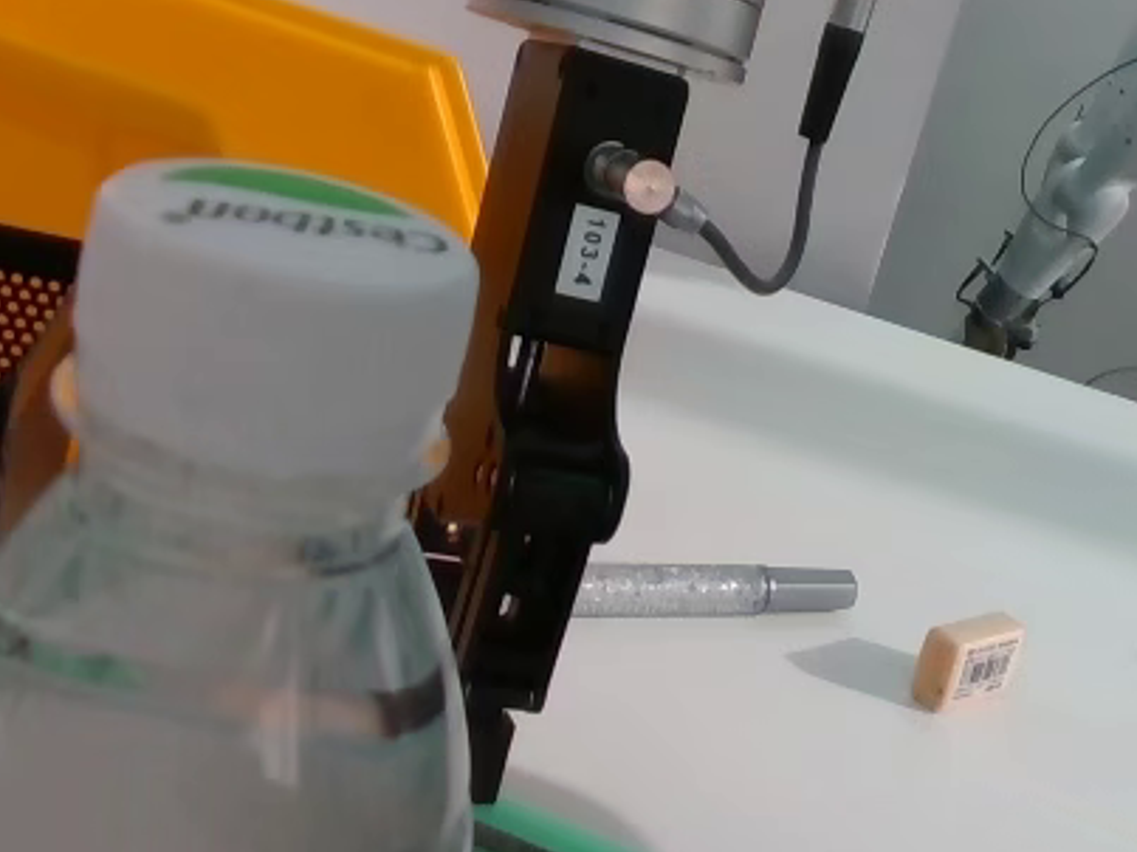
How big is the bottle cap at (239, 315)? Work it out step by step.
Actual span ≈ 3.1 cm
Opposite edges: (76, 283), (460, 360)
Span in pixels = √((460 - 76)² + (360 - 283)²) = 392 px
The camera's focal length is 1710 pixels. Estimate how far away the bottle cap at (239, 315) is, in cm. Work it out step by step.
Depth = focal length · actual span / span in pixels = 1710 · 3.1 / 392 = 13.5 cm
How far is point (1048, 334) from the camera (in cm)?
224.8
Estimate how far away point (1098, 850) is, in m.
0.43
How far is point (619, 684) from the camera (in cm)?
43.9
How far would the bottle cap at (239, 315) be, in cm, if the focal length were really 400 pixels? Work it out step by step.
Depth = focal length · actual span / span in pixels = 400 · 3.1 / 392 = 3.2 cm
